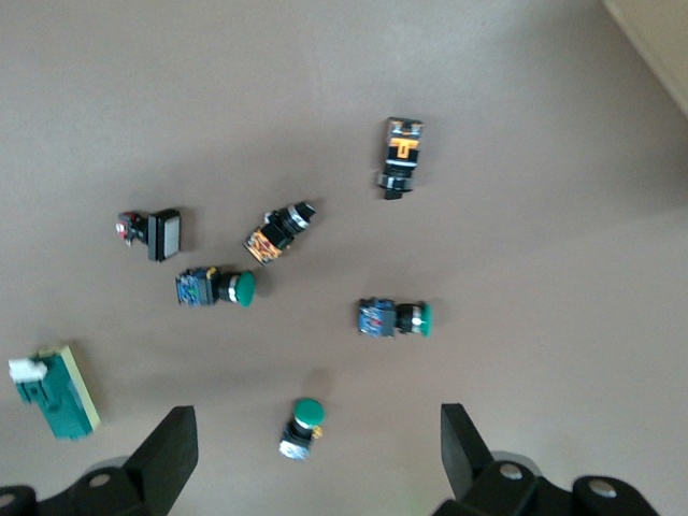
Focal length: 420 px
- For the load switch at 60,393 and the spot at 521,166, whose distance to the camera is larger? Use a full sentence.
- Of the pair the load switch at 60,393 and the spot at 521,166, the one farther out is the load switch at 60,393.
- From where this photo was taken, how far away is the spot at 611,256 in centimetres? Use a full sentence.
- From the lens, the spot at 611,256 is about 44.2 centimetres away.
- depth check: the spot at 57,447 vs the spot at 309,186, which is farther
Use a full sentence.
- Between the spot at 57,447 and the spot at 309,186, the greater distance from the camera belongs to the spot at 57,447.
